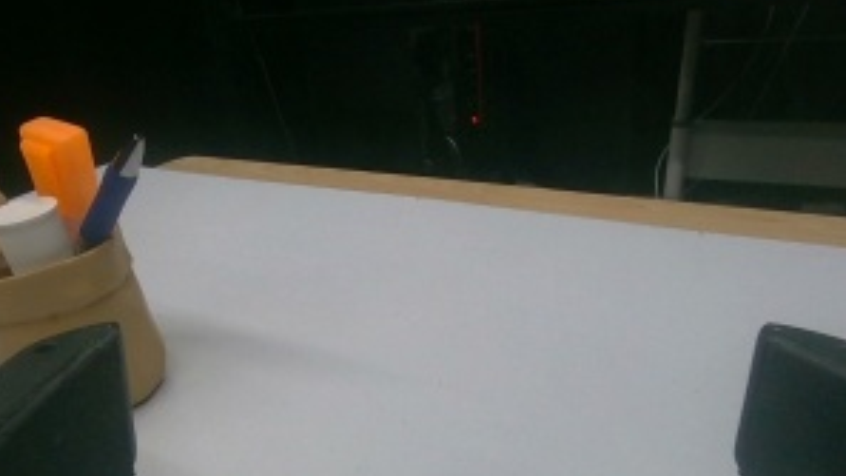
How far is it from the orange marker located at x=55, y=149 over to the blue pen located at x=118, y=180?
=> About 3.2cm.
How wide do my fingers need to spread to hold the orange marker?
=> About 2.4cm.
